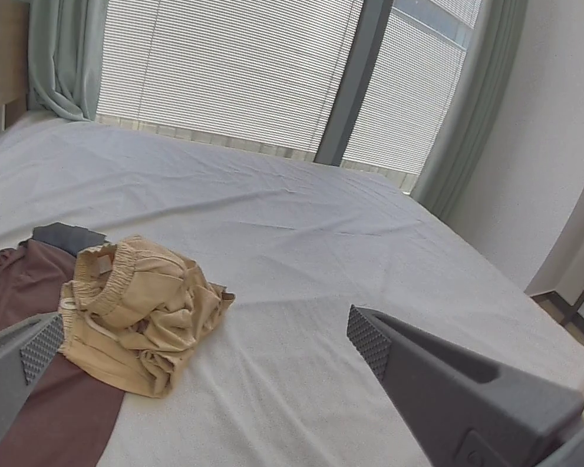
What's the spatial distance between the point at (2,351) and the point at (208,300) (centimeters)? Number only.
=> 46.0
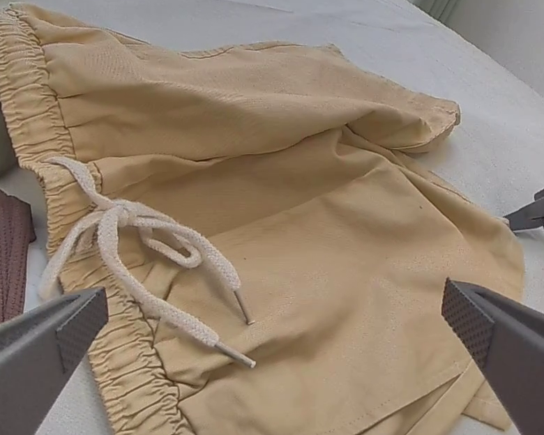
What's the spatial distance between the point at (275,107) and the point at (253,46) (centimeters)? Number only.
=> 23.9
